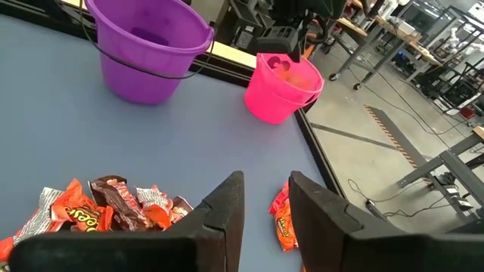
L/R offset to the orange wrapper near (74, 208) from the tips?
17 centimeters left
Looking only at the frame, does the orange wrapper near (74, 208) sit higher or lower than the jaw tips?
Lower
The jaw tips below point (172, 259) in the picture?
No
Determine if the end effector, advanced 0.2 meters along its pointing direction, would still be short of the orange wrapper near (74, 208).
No
